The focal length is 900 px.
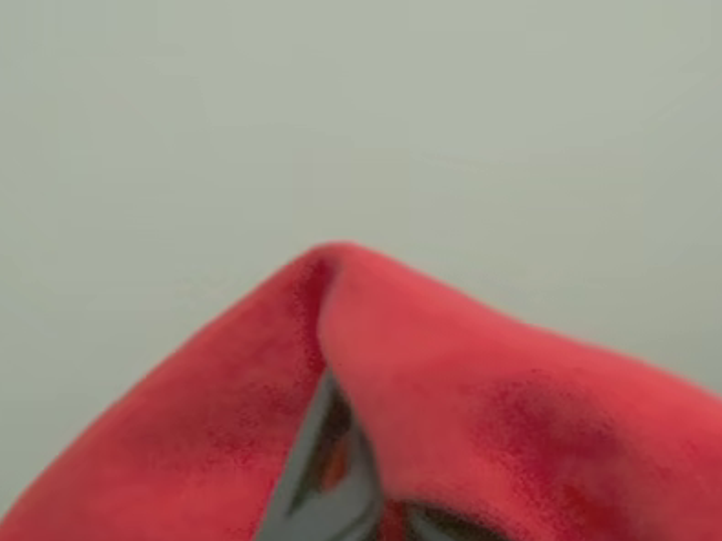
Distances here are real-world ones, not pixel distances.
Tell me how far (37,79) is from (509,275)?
39.9 cm

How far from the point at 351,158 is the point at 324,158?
2.2 cm

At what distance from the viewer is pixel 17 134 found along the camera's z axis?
514mm

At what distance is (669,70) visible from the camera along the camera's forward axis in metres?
0.763

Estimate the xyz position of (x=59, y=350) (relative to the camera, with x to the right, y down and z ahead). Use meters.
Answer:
(-0.191, 0.051, 0.568)

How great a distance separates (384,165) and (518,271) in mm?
175

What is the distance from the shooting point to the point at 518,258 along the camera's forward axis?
29.42 inches

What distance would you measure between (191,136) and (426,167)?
0.605ft

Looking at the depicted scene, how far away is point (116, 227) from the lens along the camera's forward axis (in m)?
0.561

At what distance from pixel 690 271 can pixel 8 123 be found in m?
0.643

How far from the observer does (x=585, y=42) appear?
0.705 meters

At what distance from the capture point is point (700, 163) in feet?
2.714

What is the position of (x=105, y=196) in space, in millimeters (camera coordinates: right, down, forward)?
(-156, -44, 551)

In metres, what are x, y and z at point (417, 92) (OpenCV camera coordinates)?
(0.039, -0.126, 0.640)

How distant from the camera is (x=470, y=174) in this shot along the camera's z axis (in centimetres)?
69.0

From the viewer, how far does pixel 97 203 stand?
1.806 ft

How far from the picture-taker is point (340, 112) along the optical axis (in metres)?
0.614
